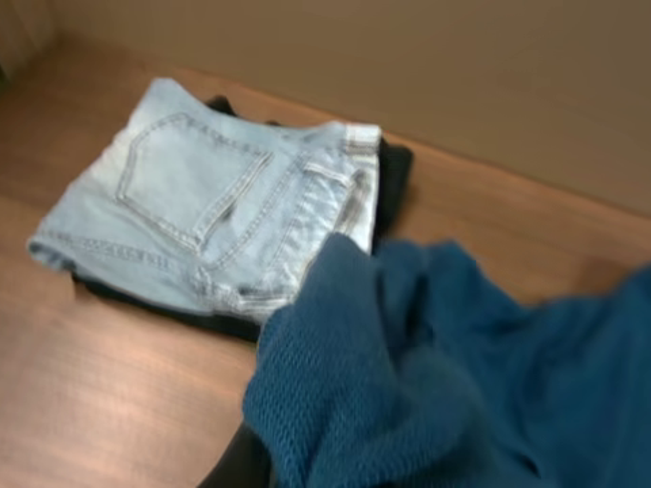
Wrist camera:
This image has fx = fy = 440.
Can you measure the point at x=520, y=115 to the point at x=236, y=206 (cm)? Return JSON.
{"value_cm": 33.0}
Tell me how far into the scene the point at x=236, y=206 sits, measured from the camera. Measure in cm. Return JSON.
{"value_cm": 40.1}
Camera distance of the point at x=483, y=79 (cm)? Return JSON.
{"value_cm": 47.6}
